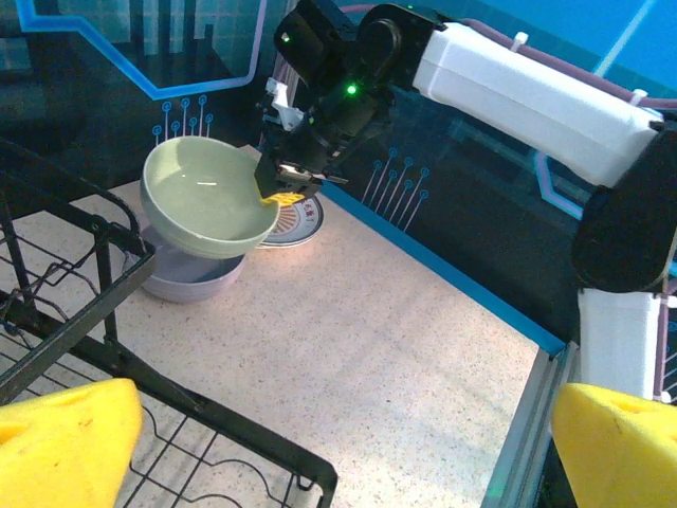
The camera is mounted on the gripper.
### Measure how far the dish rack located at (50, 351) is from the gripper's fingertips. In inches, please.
~8.0 inches.

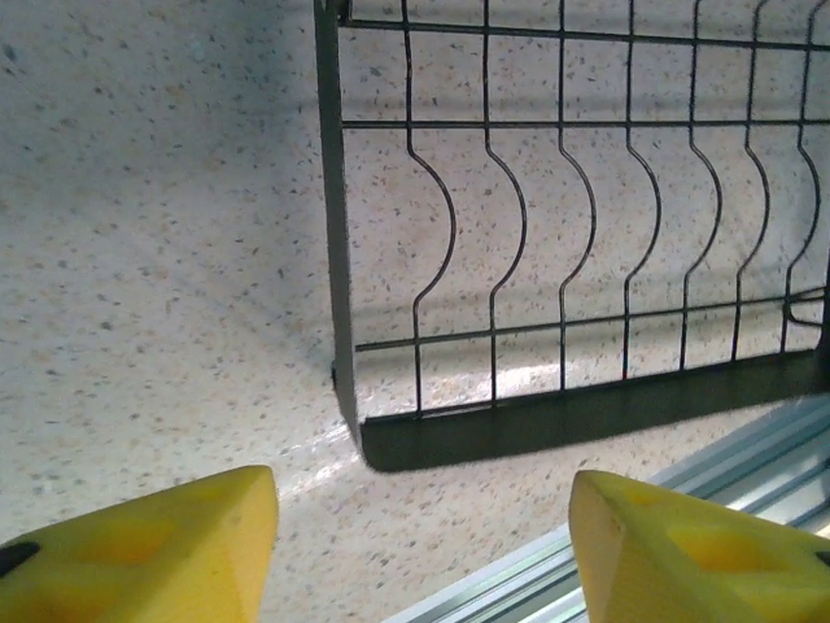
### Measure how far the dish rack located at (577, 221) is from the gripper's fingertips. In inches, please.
~7.9 inches.

